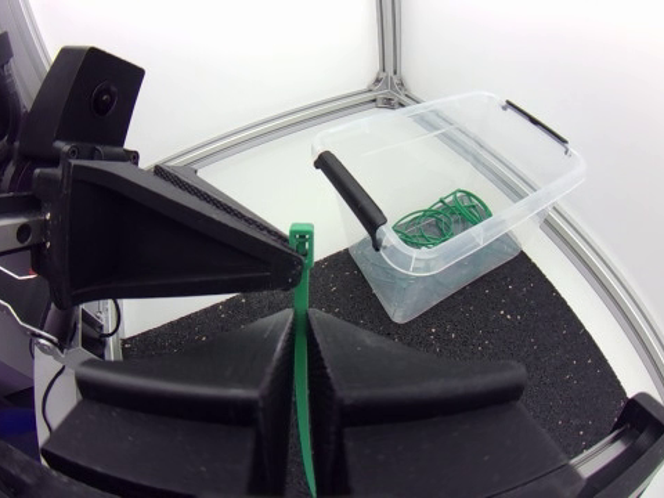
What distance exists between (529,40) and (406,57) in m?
0.345

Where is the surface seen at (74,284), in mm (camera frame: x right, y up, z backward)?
(-86, -13, -79)

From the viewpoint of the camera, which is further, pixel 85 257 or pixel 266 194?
pixel 266 194

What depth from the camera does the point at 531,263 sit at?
40.0 cm

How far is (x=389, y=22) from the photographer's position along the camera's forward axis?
557 mm

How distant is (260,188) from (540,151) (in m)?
0.460

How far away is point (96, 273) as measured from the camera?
3.43 inches

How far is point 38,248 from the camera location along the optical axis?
0.075 meters

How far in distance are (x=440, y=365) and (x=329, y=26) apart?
2.300ft

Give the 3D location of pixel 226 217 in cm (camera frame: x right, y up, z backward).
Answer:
(-3.4, 1.0, -9.6)

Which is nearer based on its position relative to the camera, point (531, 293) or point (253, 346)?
point (253, 346)

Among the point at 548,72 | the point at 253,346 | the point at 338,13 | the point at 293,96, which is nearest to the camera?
the point at 253,346

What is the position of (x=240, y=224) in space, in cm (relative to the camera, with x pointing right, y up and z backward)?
(-2.9, 0.8, -9.7)

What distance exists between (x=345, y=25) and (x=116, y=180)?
2.213 ft

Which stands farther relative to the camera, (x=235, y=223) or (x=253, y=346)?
(x=235, y=223)

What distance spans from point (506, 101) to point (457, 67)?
9.12 inches

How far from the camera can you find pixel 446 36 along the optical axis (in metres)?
0.485

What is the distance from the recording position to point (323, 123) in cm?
68.1

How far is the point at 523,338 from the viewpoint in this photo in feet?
1.102

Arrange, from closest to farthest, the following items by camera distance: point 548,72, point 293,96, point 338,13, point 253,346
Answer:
1. point 253,346
2. point 548,72
3. point 338,13
4. point 293,96

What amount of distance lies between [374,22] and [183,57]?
1.403ft

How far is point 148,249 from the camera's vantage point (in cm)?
9.4

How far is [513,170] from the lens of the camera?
0.391 meters
